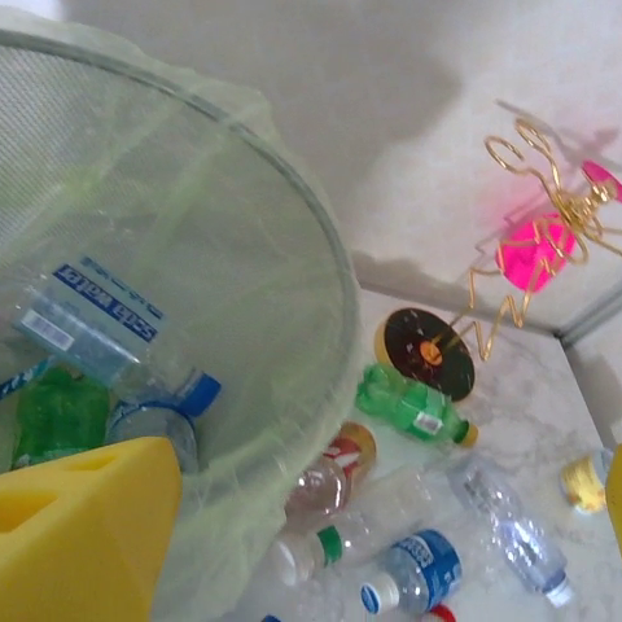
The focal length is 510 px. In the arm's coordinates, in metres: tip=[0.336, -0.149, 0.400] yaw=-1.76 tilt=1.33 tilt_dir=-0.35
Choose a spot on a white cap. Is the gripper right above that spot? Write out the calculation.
White cap: at (380, 595)
Where the gripper would land: (203, 605)
Gap right in the picture ≈ 0.200 m
Gap up in the picture ≈ 0.078 m
Picture right, in the arm's axes = (cos(yaw), sin(yaw)) = (cos(-1.76), sin(-1.76)) = (-0.188, -0.982)
Picture up, in the arm's axes = (-sin(yaw), cos(yaw)) = (0.982, -0.188)
Move = gap right · picture right + gap up · picture up = 0.200 · (-0.188, -0.982) + 0.078 · (0.982, -0.188) = (0.039, -0.211) m
Goal = tip + move = (0.336, -0.149) + (0.039, -0.211) = (0.375, -0.360) m
Length of the move = √(0.039² + (-0.211)²) = 0.215 m
Lined up (within 0.02 m)? 0.215 ≥ 0.02, so no
